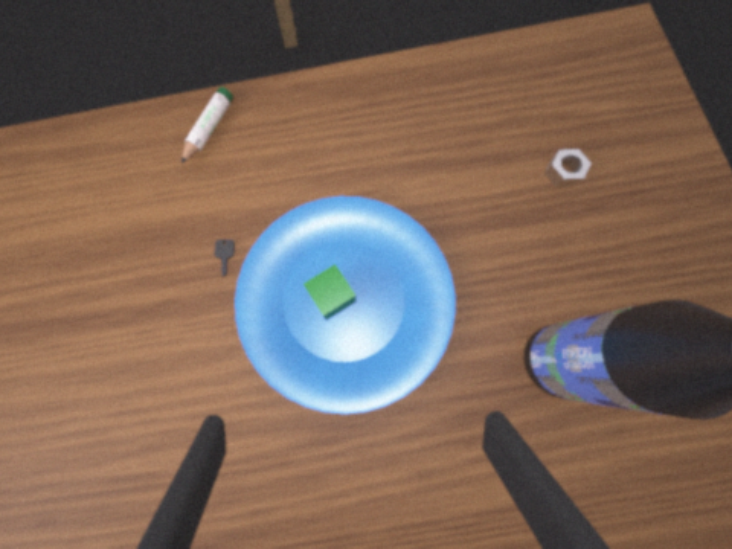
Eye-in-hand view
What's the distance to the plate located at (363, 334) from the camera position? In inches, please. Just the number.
13.8
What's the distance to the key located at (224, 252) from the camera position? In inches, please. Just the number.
14.5
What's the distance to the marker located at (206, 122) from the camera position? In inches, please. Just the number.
15.4
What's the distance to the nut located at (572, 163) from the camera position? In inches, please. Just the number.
15.6
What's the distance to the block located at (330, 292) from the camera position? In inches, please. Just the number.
12.7
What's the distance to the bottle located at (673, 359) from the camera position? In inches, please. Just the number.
8.0
